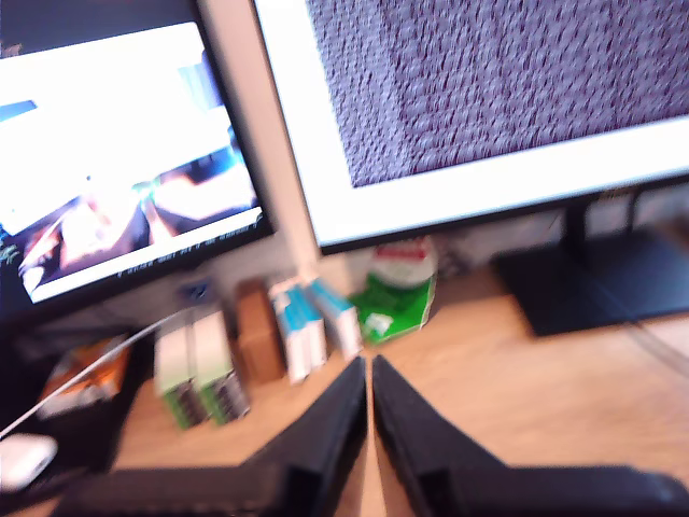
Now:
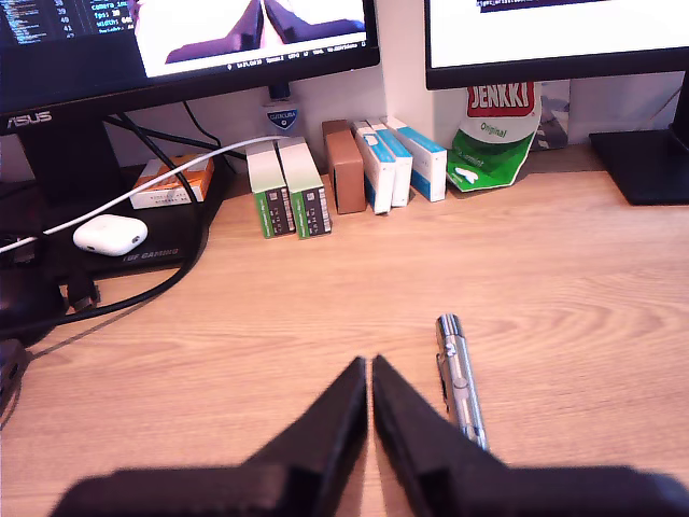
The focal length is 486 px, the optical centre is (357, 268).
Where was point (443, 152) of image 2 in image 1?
[352, 308]
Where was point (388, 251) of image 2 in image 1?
hidden
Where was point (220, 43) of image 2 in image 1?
[108, 251]
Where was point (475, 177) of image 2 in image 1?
[387, 323]
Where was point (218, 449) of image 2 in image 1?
out of view
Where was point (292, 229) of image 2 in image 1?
[208, 417]
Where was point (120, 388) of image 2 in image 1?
out of view
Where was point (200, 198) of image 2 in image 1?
[115, 391]
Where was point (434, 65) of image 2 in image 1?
[323, 237]
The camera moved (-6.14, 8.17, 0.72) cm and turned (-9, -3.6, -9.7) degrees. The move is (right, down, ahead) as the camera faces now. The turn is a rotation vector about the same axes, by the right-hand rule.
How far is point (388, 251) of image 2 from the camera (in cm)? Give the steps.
In image 1: hidden, so can't triangulate
Depth by eye ≈ 43.2 cm
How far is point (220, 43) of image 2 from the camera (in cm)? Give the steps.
In image 1: (108, 251)
Lens distortion: small
Corrected for the turn = (108, 251) rotated by (9, 3.6, 9.7) degrees = (153, 136)
Shift in y = 136 − 43 = 93 px
Pixels from centre = 136 − 268 = -132 px
Depth = (focal length × move down − pixels from centre × move ahead) / shift = (486 × 8.17 − (-132) × 0.72) / 93 = (3970.62 − (-95.04)) / 93 = 4065.66 / 93 = 43.7 cm
